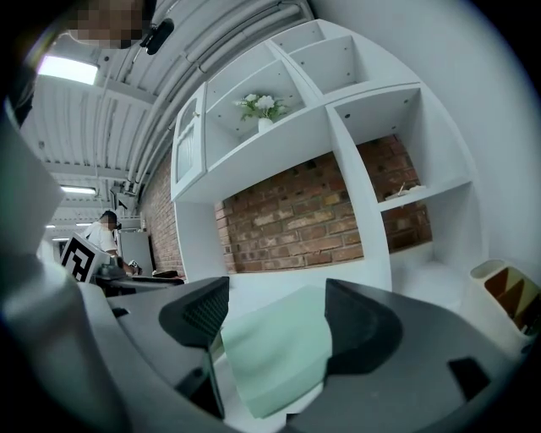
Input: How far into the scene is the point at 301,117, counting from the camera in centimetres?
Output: 26.3 cm.
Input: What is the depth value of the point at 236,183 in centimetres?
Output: 53.9 cm.
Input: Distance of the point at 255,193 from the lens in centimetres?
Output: 67.7 cm.
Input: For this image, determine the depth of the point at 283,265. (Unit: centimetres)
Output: 60.1 cm.
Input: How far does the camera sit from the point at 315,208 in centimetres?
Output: 53.4 cm.
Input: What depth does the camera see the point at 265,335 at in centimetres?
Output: 21.8 cm.
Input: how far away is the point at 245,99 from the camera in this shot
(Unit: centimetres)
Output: 38.9 cm.
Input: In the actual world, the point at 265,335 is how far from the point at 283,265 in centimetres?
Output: 39.0 cm.
